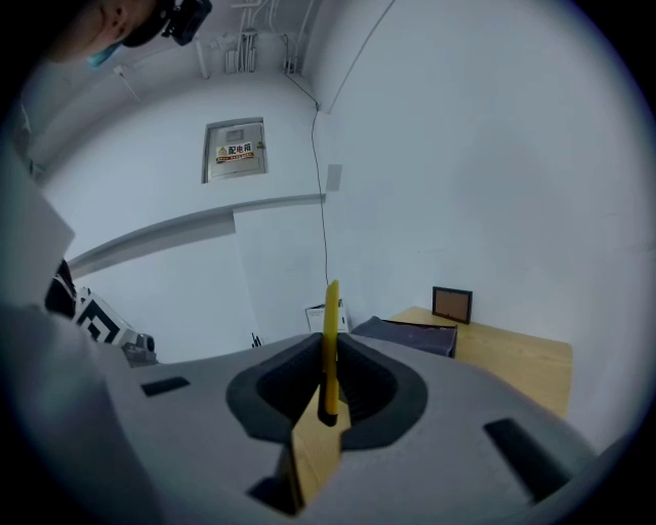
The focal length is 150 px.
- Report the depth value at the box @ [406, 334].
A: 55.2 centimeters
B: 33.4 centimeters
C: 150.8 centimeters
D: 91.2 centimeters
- B
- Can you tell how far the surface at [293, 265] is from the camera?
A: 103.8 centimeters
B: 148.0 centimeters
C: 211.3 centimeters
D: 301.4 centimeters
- A
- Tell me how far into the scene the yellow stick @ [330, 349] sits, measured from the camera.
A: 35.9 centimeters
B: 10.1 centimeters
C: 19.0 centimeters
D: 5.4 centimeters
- B
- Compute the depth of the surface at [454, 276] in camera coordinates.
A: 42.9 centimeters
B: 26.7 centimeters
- A
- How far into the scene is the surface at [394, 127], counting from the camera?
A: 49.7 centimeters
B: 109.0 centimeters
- A
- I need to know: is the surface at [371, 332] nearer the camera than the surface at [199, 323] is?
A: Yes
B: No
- A
